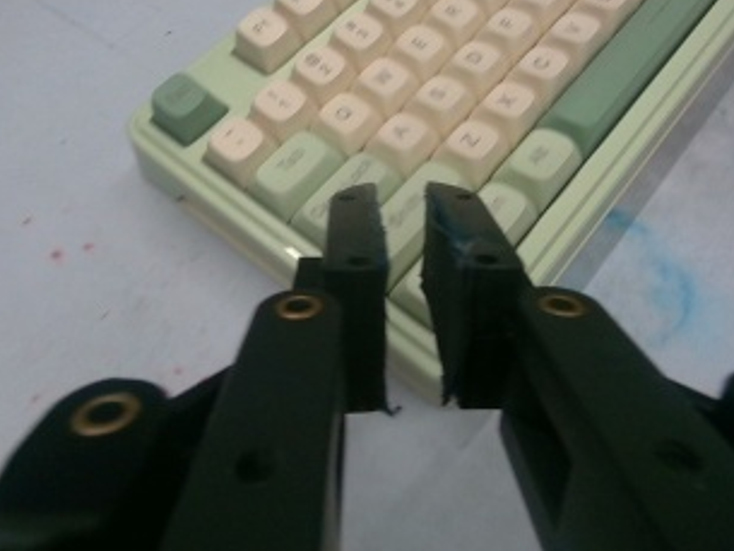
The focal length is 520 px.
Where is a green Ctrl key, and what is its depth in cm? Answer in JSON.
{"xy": [191, 111], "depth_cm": 16.5}
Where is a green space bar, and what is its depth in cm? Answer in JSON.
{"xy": [588, 111], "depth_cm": 15.4}
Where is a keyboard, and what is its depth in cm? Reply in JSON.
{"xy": [501, 85], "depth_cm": 16.2}
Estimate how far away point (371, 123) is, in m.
0.163
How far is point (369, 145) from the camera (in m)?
0.159
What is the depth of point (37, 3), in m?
0.270
